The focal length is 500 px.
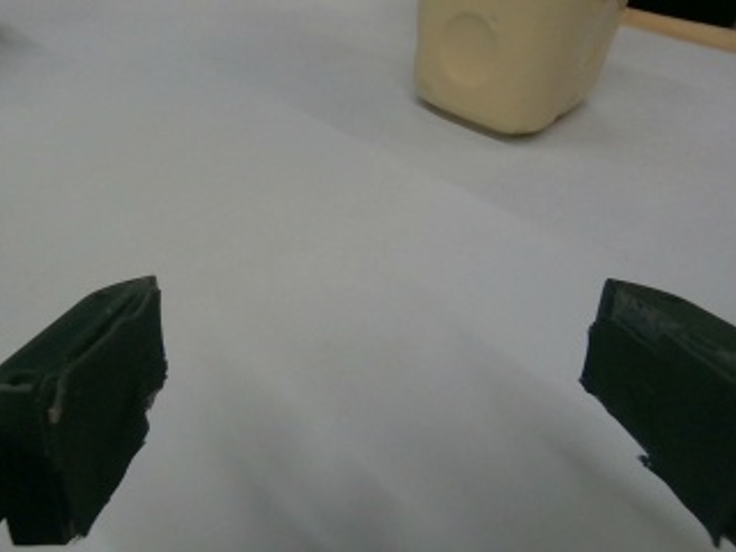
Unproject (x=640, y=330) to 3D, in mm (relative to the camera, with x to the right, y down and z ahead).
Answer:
(42, 8, 81)

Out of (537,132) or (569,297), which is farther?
(537,132)

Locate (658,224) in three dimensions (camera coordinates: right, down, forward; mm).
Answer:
(124, -22, 225)

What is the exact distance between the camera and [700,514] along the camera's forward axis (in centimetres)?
7.1

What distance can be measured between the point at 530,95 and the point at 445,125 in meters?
0.048

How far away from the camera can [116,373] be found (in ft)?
0.232

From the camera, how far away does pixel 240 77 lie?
0.316 m

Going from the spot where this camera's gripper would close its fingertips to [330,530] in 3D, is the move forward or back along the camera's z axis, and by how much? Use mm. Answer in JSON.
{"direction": "forward", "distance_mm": 23}

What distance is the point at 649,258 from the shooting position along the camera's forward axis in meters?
0.211

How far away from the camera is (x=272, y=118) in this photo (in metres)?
0.281

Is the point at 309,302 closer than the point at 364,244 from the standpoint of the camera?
Yes

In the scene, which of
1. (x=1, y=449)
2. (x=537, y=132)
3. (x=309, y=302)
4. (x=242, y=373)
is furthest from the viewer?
(x=537, y=132)

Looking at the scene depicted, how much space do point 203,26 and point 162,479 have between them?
0.347 metres

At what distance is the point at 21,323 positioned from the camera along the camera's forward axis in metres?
0.178

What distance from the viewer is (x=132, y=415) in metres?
0.076

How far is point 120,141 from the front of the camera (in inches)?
10.37

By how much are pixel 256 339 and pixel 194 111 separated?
0.173 meters

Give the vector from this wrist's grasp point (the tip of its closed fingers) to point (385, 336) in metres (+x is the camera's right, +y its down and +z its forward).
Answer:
(0.007, 0.013, 0.068)

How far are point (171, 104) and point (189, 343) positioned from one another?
181mm

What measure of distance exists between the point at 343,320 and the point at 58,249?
130 mm

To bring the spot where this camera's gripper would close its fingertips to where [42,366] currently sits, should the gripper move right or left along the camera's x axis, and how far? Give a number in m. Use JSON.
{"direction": "left", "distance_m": 0.040}

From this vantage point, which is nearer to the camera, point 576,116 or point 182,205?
point 182,205

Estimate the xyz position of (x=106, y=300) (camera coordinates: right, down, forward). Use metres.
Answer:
(-0.042, 0.004, 0.077)

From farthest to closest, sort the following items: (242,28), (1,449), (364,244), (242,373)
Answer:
(242,28) → (364,244) → (242,373) → (1,449)

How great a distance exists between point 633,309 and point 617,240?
0.151 m

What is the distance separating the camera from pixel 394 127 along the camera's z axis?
27.6 centimetres

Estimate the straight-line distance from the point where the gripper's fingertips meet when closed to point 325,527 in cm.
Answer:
6.6
